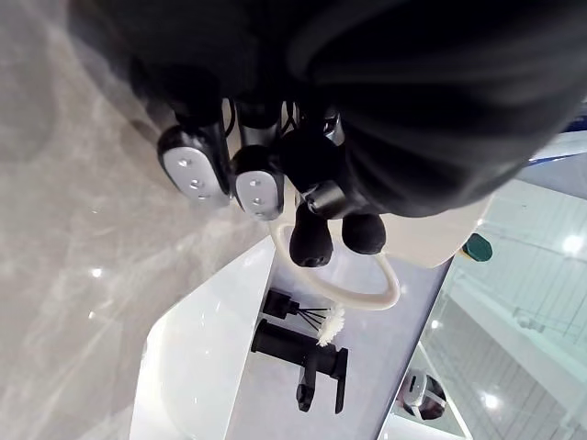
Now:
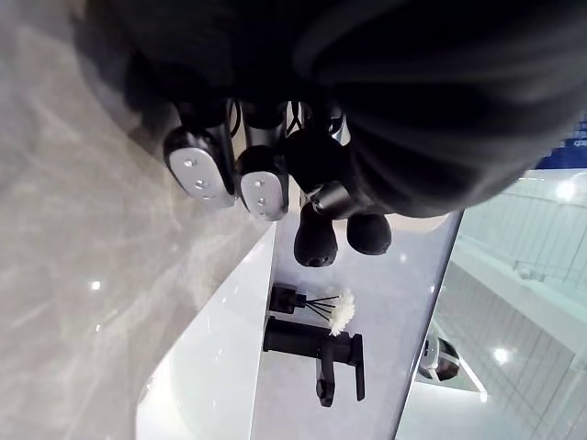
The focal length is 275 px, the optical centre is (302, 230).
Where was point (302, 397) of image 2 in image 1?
[282, 404]
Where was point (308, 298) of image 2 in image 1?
[301, 307]
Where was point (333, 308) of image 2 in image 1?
[324, 319]
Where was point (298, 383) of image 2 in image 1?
[280, 390]
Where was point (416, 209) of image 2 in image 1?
on the gripper
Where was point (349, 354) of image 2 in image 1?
[333, 366]
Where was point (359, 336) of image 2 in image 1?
[345, 351]
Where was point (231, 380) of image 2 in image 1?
[217, 372]
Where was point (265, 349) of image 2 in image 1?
[252, 349]
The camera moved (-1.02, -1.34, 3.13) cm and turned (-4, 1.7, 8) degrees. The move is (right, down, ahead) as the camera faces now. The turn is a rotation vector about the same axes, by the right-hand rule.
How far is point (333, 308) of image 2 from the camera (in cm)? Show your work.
Match in image 1: (324, 319)
Lens distortion: small
With the camera's turn undone = (324, 319) rotated by (4, -1.7, -8) degrees = (326, 295)
Parallax in y = 295 − 308 = -13 px
Pixels from centre = 295 − 230 = 65 px
Depth = (focal length × move down − pixels from centre × move ahead) / parallax = (275 × (-1.34) − 65 × 3.13) / (-13) = (-368.5 − 203.45) / (-13) = -571.95 / (-13) = 44.0 cm
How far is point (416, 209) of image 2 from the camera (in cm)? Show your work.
Match in image 1: it moves with the camera, so can't triangulate
Estimated depth ≈ 6.6 cm
